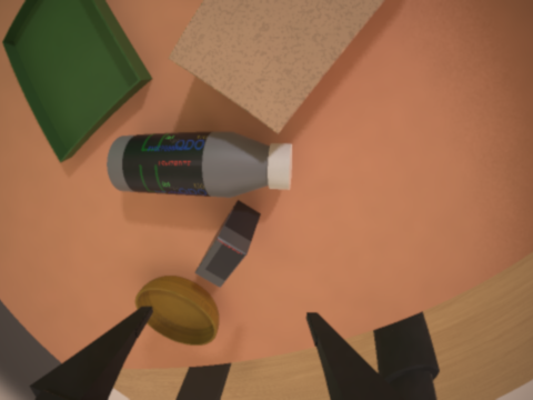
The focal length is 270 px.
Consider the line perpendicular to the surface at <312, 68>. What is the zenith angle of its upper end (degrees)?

0°

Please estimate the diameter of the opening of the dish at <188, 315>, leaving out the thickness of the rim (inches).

3.6 in

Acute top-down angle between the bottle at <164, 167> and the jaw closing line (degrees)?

3°

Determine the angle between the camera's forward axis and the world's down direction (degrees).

28°

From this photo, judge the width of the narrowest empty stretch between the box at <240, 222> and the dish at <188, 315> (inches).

2.6 in

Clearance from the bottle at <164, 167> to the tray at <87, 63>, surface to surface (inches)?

1.0 in

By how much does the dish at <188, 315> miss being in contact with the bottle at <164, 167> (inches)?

4.0 in

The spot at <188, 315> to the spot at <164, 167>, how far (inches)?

7.9 in

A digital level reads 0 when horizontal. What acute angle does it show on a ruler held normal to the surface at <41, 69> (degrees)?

90°

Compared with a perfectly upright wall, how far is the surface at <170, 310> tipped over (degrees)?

90°

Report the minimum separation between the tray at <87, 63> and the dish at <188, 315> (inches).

6.0 in

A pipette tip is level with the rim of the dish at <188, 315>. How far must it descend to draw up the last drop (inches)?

0.9 in

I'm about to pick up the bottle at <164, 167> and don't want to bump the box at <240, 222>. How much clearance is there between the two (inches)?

0.6 in

